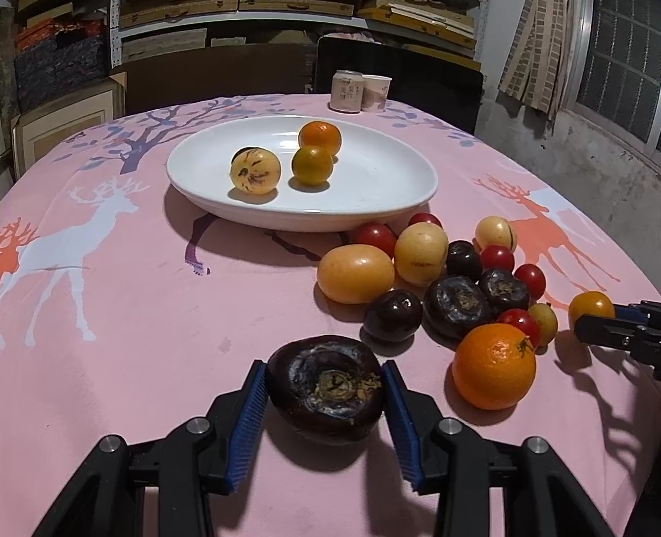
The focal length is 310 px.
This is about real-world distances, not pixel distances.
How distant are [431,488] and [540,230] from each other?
1.140 ft

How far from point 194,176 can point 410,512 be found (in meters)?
0.29

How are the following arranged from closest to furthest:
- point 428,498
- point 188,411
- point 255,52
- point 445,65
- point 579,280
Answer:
point 428,498 < point 188,411 < point 579,280 < point 255,52 < point 445,65

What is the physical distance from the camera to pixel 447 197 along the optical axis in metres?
0.32

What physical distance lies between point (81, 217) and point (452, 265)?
322 millimetres

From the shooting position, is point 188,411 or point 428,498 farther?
point 188,411

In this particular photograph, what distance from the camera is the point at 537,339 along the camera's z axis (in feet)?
0.48

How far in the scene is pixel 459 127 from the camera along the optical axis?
155.7 centimetres

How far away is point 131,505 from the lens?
0.05m

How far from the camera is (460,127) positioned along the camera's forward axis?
155.7cm

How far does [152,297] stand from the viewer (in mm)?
163

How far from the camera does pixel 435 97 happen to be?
1394mm

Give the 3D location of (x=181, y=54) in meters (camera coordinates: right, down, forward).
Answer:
(-0.631, -0.956, 0.966)

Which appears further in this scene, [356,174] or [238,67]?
[238,67]

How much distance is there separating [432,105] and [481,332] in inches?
65.19

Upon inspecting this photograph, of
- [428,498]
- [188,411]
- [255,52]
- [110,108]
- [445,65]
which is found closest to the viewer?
[428,498]

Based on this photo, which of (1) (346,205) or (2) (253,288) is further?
(1) (346,205)

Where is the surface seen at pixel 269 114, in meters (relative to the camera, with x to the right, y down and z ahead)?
(-0.109, -0.284, 0.502)

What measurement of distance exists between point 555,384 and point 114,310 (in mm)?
282

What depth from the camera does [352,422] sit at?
3.69 inches

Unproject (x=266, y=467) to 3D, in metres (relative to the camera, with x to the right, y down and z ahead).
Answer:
(-0.026, 0.081, 0.104)

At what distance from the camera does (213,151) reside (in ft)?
0.99

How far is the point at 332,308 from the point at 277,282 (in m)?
0.04
